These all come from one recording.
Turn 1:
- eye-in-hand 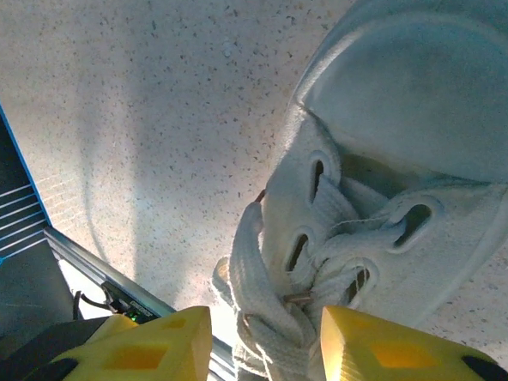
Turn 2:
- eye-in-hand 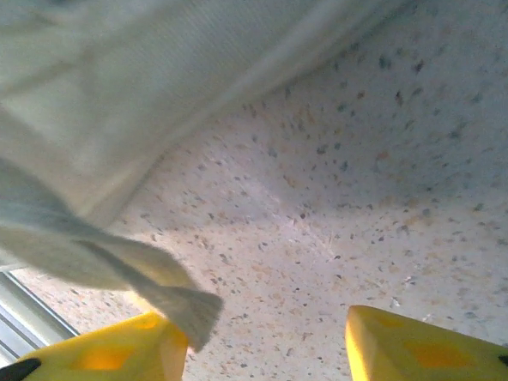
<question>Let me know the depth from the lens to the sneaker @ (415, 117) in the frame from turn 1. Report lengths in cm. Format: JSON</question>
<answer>{"value_cm": 9.5}</answer>
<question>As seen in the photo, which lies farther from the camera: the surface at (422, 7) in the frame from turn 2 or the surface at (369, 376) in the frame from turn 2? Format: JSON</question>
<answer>{"value": "surface at (422, 7) in the frame from turn 2"}</answer>
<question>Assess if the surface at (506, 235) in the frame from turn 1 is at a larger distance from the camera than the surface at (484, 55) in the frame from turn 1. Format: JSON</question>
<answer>{"value": true}</answer>
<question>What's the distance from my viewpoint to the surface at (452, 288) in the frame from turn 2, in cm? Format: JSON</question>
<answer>{"value_cm": 12.3}</answer>
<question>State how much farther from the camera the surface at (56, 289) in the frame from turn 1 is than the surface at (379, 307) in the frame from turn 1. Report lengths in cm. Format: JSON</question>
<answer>{"value_cm": 56.9}</answer>
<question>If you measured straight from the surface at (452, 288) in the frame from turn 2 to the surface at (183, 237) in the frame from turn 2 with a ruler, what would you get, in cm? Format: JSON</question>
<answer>{"value_cm": 11.4}</answer>
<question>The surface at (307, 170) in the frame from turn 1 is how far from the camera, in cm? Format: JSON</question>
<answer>{"value_cm": 13.1}</answer>
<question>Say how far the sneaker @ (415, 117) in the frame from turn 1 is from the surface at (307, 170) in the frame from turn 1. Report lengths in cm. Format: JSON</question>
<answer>{"value_cm": 4.6}</answer>
